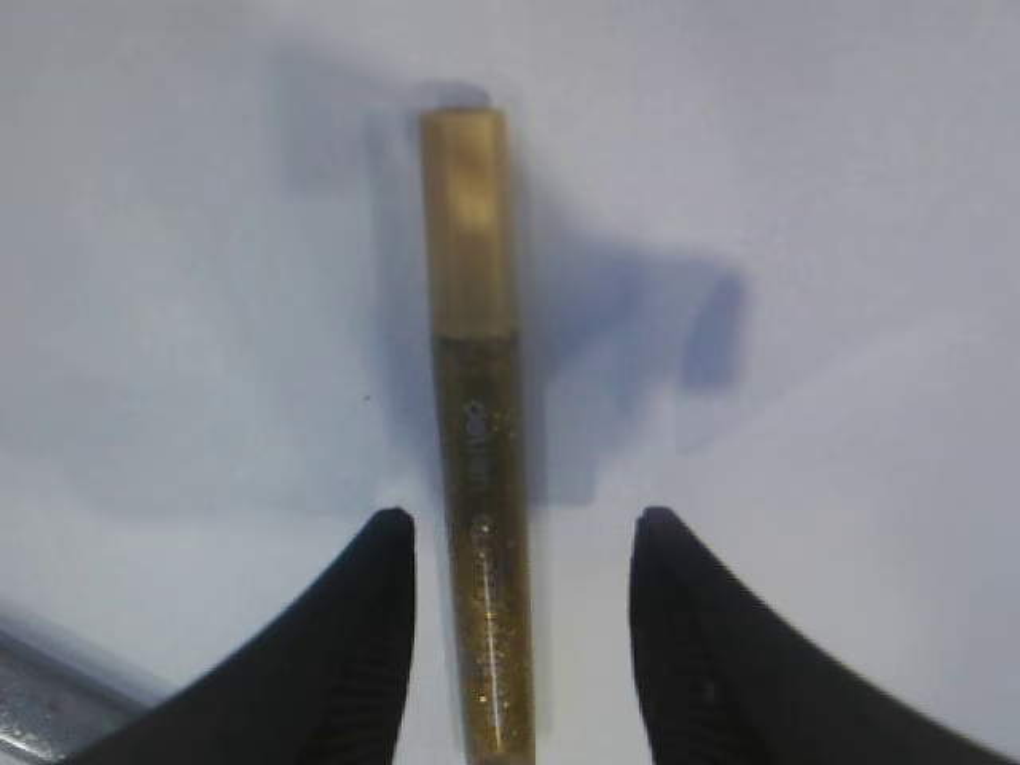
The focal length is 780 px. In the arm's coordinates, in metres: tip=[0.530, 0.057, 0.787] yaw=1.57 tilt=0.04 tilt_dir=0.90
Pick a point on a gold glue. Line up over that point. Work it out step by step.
Gold glue: at (478, 432)
Going straight down, the gripper lands at: (523, 526)
Error right in the picture ~ -0.007 m
Error up in the picture ~ 0.018 m
Picture right, in the arm's axes = (cos(yaw), sin(yaw)) = (cos(1.57), sin(1.57)) = (0.001, 1.000)
Picture up, in the arm's axes = (-sin(yaw), cos(yaw)) = (-1.000, 0.001)
Move = error right * picture right + error up * picture up = -0.007 * (0.001, 1.000) + 0.018 * (-1.000, 0.001) = (-0.018, -0.007) m
Goal = tip + move = (0.530, 0.057) + (-0.018, -0.007) = (0.512, 0.050) m
Length of the move = sqrt((-0.018)**2 + (-0.007)**2) = 0.019 m
Lined up before the move (within 0.02 m)? 0.019 < 0.02, so yes
